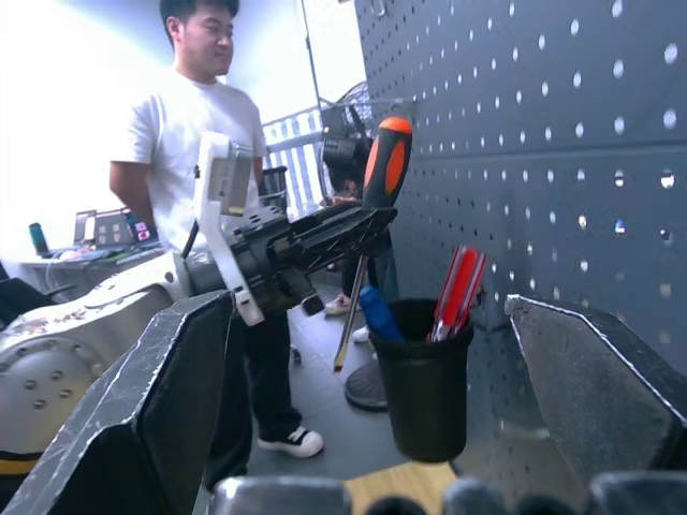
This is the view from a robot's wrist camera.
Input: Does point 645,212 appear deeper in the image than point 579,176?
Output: No.
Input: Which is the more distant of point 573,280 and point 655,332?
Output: Point 573,280.
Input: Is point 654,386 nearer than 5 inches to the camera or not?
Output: Yes.
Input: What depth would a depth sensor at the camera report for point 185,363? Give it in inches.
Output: 2.8 inches.
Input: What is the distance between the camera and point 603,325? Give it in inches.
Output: 3.0 inches.
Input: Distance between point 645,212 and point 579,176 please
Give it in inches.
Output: 1.8 inches.
